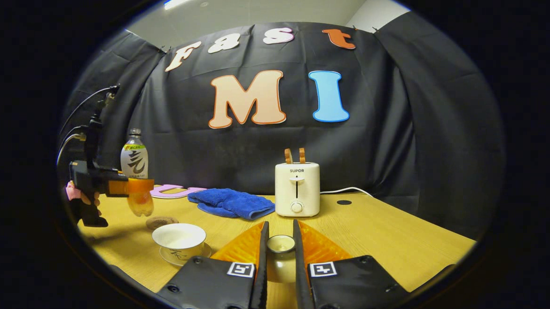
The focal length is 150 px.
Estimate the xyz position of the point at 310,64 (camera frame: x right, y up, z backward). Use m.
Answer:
(0.185, 0.554, -0.658)

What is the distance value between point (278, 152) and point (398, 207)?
689 millimetres

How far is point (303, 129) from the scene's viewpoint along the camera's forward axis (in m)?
0.67

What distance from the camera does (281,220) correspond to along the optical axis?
1.291ft

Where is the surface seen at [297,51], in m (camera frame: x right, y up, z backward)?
(0.120, 0.674, -0.668)

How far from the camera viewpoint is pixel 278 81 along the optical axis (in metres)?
0.68

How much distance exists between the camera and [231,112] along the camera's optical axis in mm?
713

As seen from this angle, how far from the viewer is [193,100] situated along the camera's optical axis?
737 millimetres

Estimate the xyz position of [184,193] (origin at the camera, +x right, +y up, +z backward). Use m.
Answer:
(-0.465, -0.221, -0.652)

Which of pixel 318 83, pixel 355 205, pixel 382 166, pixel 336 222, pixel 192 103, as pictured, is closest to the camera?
pixel 336 222

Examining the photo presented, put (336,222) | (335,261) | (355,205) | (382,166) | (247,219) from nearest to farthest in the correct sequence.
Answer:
(335,261) < (336,222) < (247,219) < (355,205) < (382,166)

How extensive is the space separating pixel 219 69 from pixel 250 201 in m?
0.83

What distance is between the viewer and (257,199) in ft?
1.58

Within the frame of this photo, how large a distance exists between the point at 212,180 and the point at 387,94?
1.07 metres

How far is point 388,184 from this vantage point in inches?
23.01

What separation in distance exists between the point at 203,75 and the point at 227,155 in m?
0.59

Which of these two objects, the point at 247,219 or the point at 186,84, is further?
the point at 186,84

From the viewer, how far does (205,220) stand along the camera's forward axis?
36.9cm

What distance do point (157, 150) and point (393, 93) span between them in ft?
4.76

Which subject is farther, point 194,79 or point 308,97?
point 194,79

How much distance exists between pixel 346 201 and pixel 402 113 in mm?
581

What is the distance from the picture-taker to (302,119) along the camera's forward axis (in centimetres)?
66.7

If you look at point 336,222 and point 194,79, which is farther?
point 194,79
